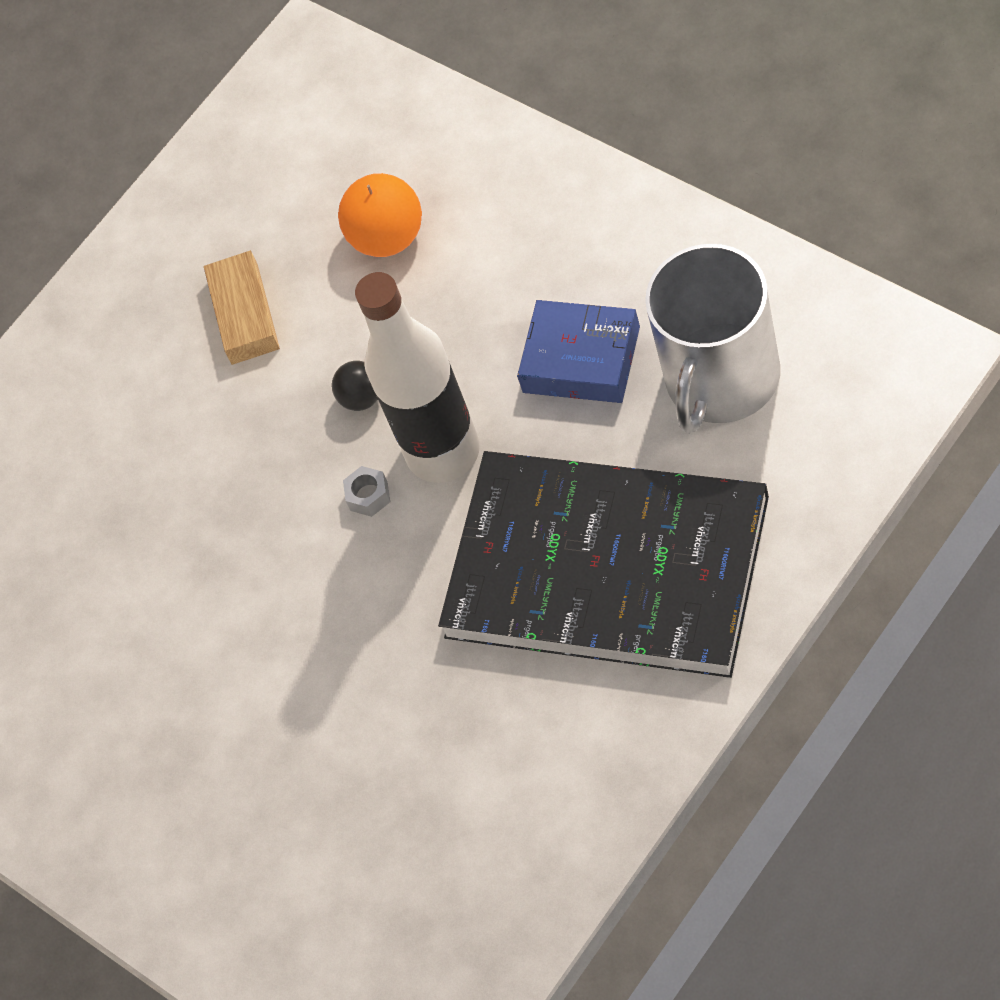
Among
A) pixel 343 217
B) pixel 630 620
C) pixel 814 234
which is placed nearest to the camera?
pixel 630 620

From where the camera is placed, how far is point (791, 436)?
196.1cm

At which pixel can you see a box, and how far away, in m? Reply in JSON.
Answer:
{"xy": [579, 351], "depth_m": 2.000}

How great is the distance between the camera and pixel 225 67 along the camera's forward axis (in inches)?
131.22

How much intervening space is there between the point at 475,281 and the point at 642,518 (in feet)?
0.908

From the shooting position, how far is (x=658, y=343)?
1.920 m

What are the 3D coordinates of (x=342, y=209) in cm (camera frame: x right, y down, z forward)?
(-12.7, -23.4, 207.6)

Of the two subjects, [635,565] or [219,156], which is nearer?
[635,565]

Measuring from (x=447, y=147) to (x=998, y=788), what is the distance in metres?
0.743

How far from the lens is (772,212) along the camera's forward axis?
120.90 inches

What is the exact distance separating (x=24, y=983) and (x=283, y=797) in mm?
998

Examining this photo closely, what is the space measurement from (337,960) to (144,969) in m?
0.143

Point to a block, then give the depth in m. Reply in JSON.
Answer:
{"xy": [241, 307], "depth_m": 2.086}

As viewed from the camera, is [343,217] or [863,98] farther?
[863,98]

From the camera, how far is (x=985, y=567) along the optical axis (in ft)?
4.750

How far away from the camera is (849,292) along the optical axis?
2012 millimetres

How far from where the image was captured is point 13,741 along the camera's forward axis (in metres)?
1.961

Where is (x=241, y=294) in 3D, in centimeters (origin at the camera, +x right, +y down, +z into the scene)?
(-21.0, -16.7, 209.2)

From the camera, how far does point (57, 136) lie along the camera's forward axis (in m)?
3.330
